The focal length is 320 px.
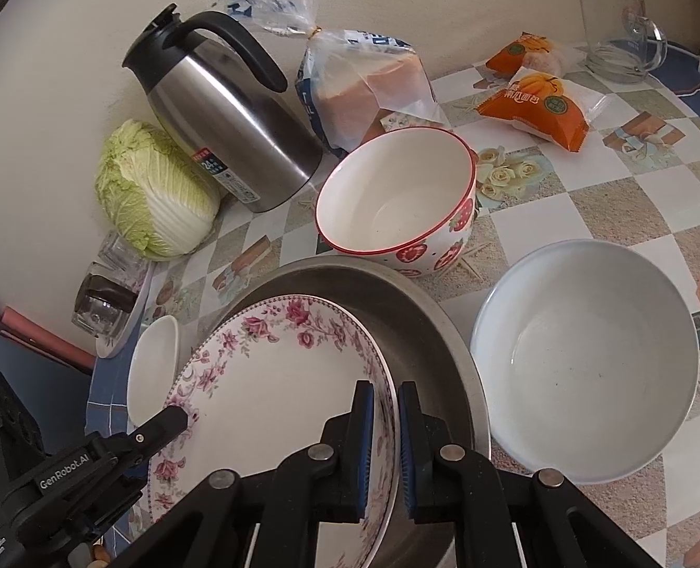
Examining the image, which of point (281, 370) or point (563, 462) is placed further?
point (281, 370)

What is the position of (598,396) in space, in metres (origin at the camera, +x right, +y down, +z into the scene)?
(0.132, 0.059, 0.125)

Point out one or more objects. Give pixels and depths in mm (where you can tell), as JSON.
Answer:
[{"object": "glass mug", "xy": [615, 36]}, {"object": "red-rimmed strawberry bowl", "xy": [401, 198], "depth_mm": 270}, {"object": "steel thermos jug", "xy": [229, 115], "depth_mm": 282}, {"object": "pink-flowered plate", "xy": [270, 391], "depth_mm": 180}, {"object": "napa cabbage", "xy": [155, 193], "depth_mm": 333}, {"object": "pale grey bowl", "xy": [584, 360], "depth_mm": 134}]

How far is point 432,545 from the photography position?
9.5 cm

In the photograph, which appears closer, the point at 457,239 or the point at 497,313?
the point at 497,313

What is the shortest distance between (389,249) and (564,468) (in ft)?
0.47

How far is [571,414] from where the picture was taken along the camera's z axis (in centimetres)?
13.1

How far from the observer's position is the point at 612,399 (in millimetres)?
120

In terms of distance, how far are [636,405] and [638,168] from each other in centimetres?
19.0

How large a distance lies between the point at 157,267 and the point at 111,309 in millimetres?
123

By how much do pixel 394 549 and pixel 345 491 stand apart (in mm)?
83

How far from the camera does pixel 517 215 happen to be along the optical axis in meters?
0.21

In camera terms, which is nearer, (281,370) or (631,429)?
(631,429)

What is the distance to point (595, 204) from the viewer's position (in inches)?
7.05

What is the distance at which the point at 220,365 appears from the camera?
0.642 ft

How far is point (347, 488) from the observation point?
2.61 inches

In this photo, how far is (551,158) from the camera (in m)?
0.21

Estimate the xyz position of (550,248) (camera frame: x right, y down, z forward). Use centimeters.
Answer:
(9.6, -1.9, 13.4)
